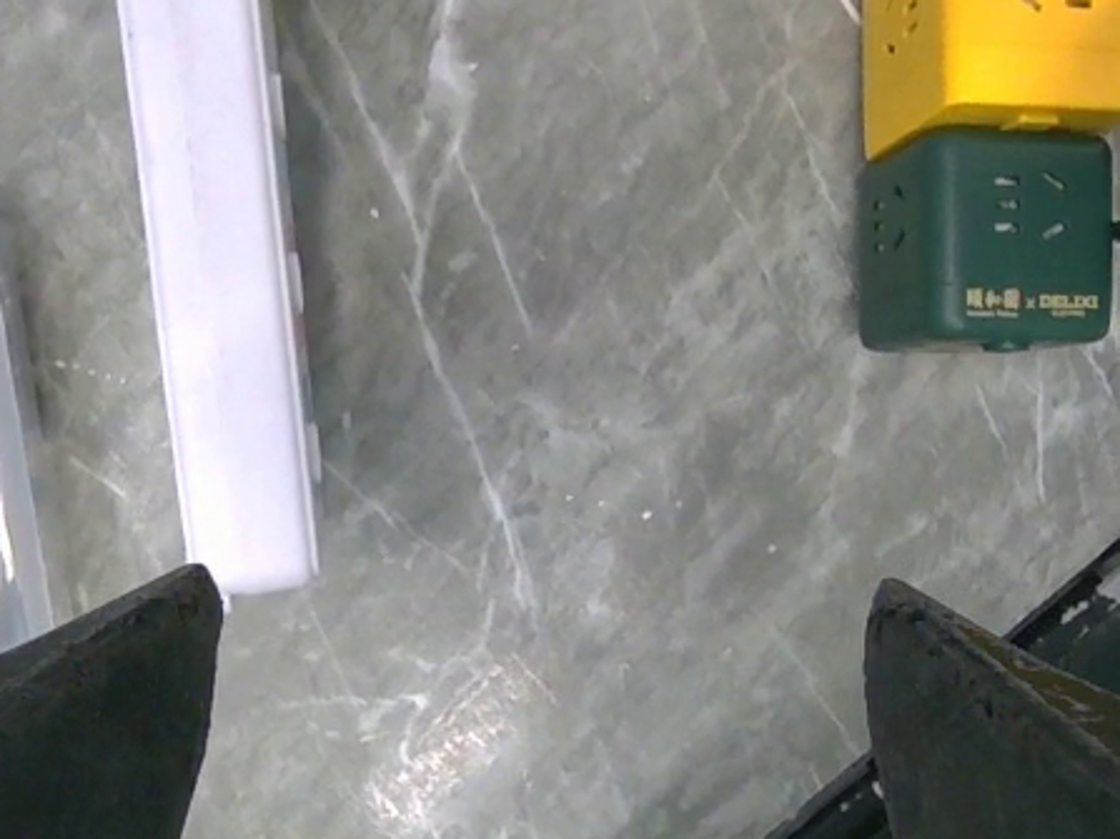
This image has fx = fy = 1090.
Input: On the horizontal interval spanning the centers of the green cube located at (983,266) and the white power strip, which end, right or left, is the white power strip at?
Output: left
Input: Would the white power strip mostly fit inside a crop of the image's right half?
Output: no
